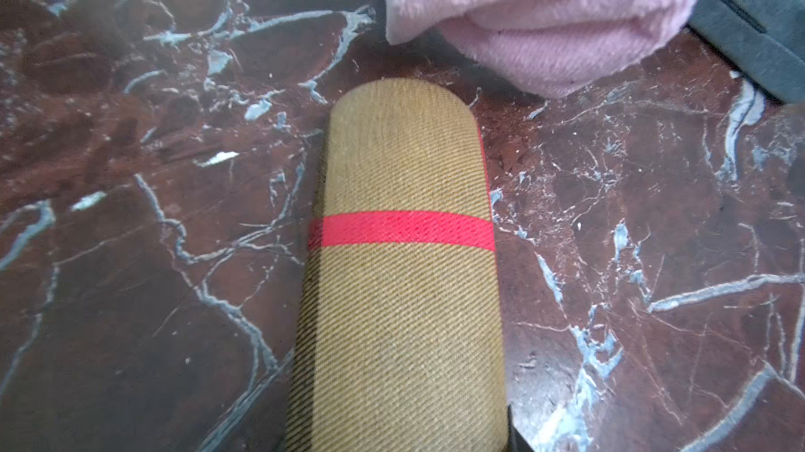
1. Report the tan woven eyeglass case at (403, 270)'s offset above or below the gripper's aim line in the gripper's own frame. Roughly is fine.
up by 5cm
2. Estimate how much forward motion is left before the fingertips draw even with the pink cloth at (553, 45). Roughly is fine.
~8cm
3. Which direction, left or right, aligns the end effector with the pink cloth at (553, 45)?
right
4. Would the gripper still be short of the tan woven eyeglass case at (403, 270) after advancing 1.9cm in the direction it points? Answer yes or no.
no
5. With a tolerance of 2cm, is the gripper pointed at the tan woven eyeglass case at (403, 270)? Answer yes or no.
no
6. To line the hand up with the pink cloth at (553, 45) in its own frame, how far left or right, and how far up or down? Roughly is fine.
right by 6cm, up by 11cm
